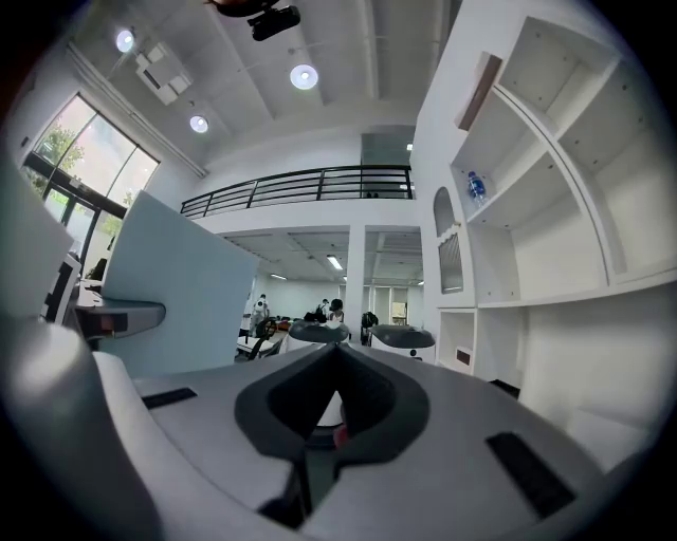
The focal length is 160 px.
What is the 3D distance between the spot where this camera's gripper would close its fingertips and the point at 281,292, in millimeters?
5441

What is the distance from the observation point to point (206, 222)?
2.781 metres

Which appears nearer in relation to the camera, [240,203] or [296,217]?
[296,217]

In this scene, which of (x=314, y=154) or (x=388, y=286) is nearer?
(x=314, y=154)

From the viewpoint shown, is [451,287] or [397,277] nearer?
[451,287]

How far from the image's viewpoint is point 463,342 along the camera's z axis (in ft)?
2.033

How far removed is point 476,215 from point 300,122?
450.8 centimetres

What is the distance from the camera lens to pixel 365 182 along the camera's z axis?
2.520m

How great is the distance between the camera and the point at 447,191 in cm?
60.7

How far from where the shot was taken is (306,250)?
385.9cm

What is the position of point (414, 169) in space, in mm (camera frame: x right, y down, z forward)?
(1130, -1486, 2066)

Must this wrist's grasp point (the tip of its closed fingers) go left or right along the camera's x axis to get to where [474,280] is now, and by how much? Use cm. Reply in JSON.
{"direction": "right", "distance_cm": 46.9}

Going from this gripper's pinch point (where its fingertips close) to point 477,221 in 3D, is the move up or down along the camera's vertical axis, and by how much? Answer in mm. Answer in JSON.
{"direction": "up", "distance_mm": 226}

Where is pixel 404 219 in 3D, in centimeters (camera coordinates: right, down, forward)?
(90.7, -67.5, 208.2)

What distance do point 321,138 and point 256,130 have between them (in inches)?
79.56

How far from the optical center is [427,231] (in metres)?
1.667

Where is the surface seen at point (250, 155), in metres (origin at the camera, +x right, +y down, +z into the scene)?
(-2.302, -2.893, 3.313)

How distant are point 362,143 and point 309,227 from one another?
98.86 inches

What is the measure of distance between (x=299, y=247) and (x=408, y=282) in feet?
10.637

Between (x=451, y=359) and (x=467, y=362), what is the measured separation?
0.411 ft

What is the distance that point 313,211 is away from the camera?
234.3 cm

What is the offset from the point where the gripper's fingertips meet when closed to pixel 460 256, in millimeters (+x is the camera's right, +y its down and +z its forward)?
(478, -97, 427)

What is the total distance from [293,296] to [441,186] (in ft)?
16.412

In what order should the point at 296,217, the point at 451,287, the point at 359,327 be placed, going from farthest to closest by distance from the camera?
the point at 296,217 → the point at 359,327 → the point at 451,287

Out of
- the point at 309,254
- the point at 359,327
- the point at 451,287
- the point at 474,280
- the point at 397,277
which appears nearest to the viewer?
the point at 474,280

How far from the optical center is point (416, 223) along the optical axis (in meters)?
2.042

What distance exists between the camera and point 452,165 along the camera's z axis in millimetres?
565
